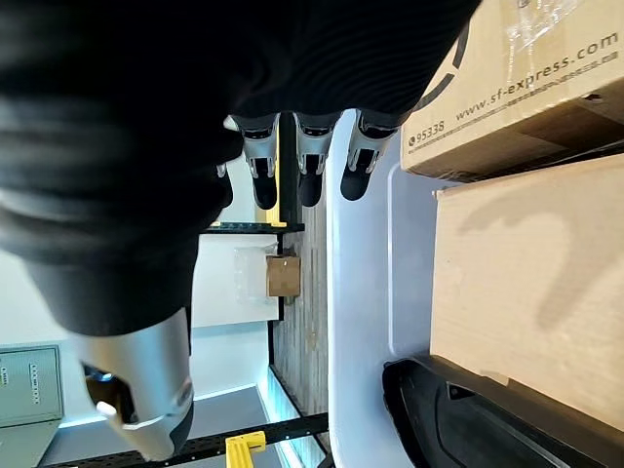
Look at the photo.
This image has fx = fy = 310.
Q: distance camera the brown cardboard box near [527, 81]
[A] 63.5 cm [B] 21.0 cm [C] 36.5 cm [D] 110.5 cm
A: B
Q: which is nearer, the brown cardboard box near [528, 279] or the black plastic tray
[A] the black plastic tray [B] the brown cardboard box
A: B
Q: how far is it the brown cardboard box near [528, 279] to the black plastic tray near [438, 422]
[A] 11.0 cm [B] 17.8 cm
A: B
